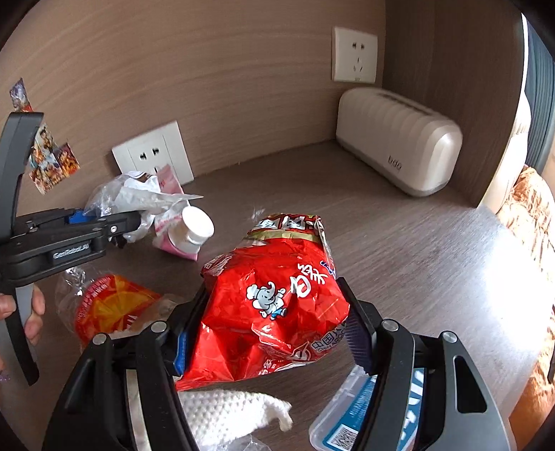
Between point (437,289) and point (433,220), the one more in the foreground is point (437,289).
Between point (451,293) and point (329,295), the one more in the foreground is point (329,295).
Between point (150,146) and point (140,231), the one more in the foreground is point (140,231).
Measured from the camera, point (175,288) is 165 millimetres away.
